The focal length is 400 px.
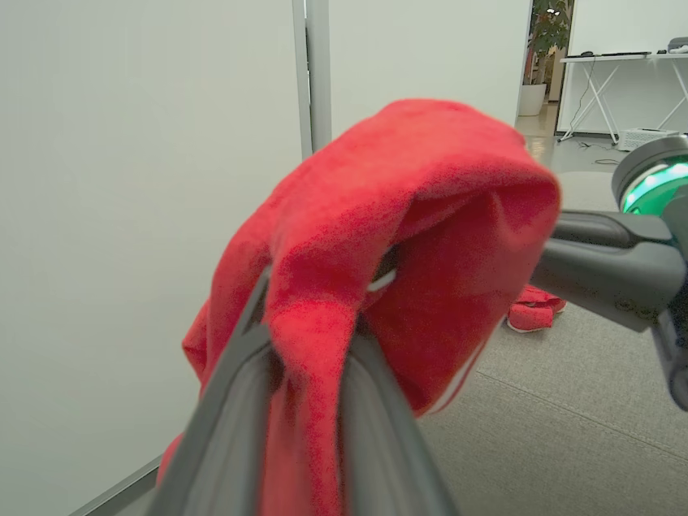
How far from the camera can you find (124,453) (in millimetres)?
599

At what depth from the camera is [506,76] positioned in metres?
1.345

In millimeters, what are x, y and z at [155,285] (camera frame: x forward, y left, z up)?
(572, 286, -42)

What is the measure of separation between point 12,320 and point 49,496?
28.9 centimetres

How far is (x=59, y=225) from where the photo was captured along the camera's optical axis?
17.55 inches

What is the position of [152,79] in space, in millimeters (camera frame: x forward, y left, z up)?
(491, 253, 240)

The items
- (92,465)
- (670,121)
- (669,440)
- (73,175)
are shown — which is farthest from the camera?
(670,121)

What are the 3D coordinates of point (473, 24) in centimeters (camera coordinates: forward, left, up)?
(109.8, -35.1, 63.2)

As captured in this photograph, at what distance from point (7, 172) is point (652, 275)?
0.546 meters

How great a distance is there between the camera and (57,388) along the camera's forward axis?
1.609 feet

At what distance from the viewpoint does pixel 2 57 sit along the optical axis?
356 mm

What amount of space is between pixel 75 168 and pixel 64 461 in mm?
427

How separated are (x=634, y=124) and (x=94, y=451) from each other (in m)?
4.314

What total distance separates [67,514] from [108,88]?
634 mm

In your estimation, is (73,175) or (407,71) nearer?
(73,175)

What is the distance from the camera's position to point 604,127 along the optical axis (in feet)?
12.152

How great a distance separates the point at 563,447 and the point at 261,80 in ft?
2.082

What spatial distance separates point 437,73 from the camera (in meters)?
1.027

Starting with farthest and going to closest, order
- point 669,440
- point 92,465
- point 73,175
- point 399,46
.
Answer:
1. point 399,46
2. point 92,465
3. point 73,175
4. point 669,440

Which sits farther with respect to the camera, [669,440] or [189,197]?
[189,197]

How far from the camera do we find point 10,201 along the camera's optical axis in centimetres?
39.9

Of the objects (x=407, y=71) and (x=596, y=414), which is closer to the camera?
(x=596, y=414)

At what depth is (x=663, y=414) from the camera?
40.7cm
